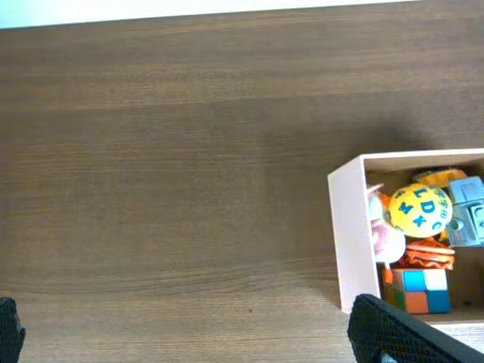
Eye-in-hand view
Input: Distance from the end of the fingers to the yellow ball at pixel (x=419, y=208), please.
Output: Roughly 401 mm.
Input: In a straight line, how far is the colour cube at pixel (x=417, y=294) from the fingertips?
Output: Roughly 420 mm.
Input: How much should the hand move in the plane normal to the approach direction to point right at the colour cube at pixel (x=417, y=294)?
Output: 268 mm to the right; 214 mm down.
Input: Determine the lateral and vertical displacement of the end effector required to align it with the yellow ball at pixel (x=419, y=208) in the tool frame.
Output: 263 mm to the right; 119 mm down.
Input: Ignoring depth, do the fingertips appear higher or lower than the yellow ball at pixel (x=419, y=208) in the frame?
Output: Lower.
